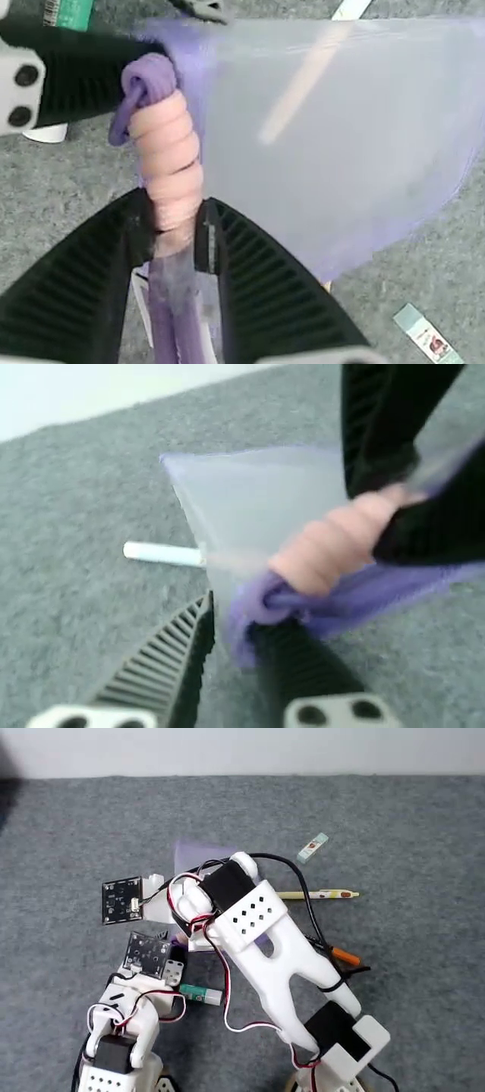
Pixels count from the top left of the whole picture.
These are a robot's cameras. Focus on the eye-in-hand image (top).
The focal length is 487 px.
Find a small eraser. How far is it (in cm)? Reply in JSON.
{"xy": [423, 336], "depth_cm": 31.6}
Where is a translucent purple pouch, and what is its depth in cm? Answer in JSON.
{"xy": [340, 140], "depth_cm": 25.9}
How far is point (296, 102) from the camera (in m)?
0.247
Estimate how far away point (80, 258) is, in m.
0.097
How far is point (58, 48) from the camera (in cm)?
11.8
